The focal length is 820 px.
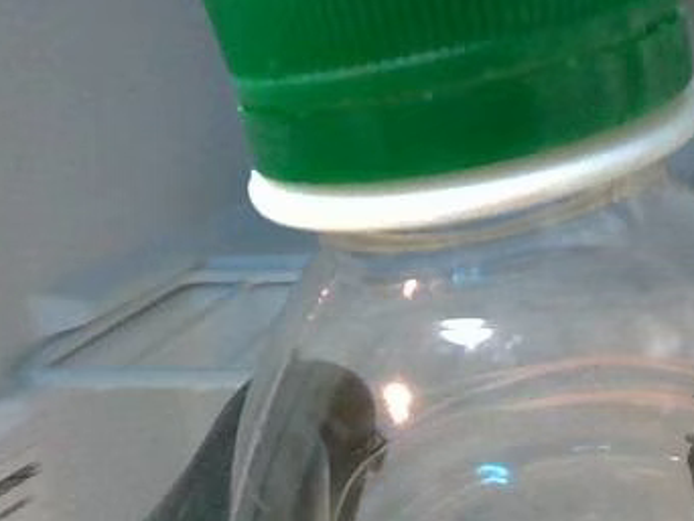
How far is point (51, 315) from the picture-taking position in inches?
10.21

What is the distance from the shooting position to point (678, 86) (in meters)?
0.061

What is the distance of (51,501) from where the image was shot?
0.257 m

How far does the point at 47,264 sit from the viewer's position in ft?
0.852

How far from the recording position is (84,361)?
10.33 inches

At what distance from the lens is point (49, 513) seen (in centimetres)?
25.7
